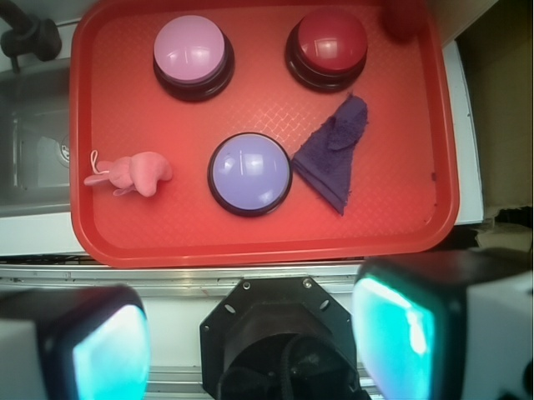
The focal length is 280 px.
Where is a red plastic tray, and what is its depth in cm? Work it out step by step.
Pixel: (401, 210)
Endpoints: (71, 134), (451, 129)
Size in the image = √((451 − 71)² + (134 − 129)²) = 380 px
True size ≈ 40.8 cm
Distance = focal length × true size ÷ size in the image = 280 × 40.8 ÷ 380 = 30.1 cm
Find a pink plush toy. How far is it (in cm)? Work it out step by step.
Pixel: (138, 172)
Endpoints: (128, 192), (129, 157)
Size in the image = √((129 − 128)² + (192 − 157)²) = 35 px
True size ≈ 3.4 cm
Distance = focal length × true size ÷ size in the image = 280 × 3.4 ÷ 35 = 27.2 cm
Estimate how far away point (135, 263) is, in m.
0.278
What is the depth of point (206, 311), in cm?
28.5
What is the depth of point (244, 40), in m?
0.299
